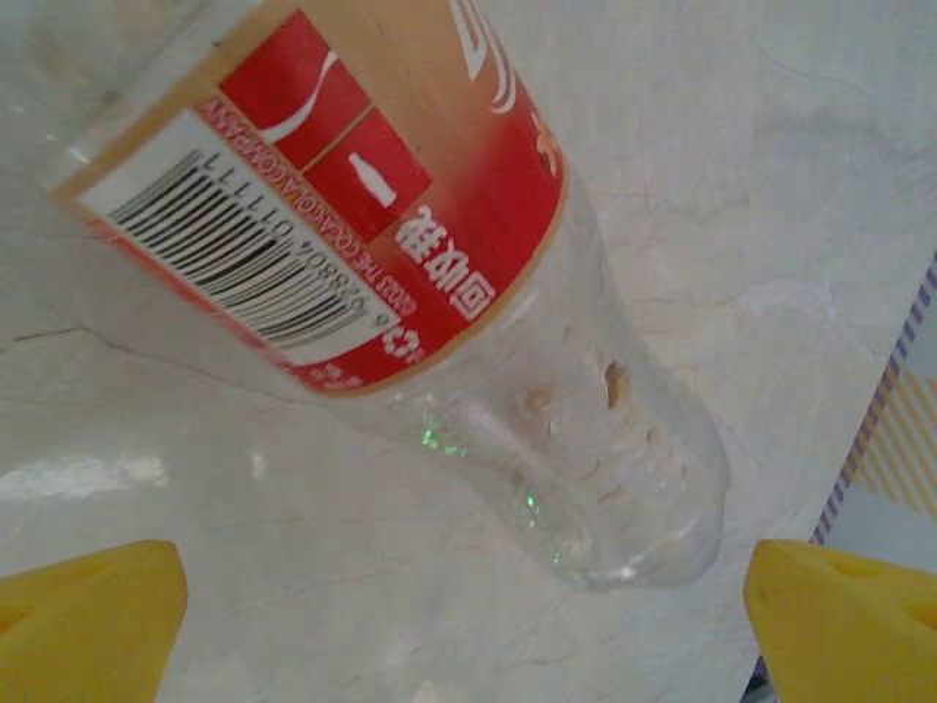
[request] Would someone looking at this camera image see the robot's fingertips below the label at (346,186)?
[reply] Yes.
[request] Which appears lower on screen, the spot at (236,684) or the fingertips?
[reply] The spot at (236,684).
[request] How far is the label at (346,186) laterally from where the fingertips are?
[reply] 1.3 centimetres left.
